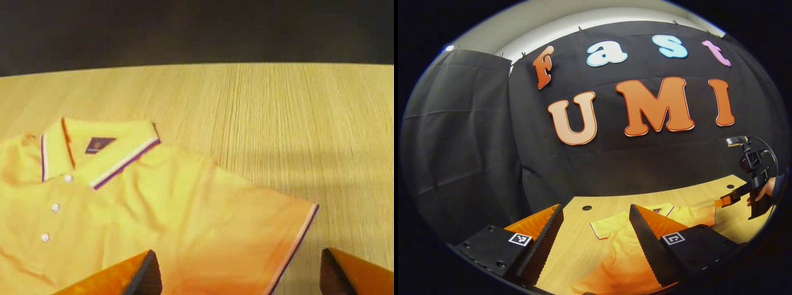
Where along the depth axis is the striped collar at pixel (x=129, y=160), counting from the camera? 0.356 meters.
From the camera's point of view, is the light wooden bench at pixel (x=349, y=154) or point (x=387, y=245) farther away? The light wooden bench at pixel (x=349, y=154).
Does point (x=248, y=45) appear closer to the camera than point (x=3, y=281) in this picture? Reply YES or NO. NO.
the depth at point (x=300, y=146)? 0.337 meters.
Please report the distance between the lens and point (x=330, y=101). 0.380 meters.
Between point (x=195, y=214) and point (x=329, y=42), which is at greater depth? Point (x=329, y=42).
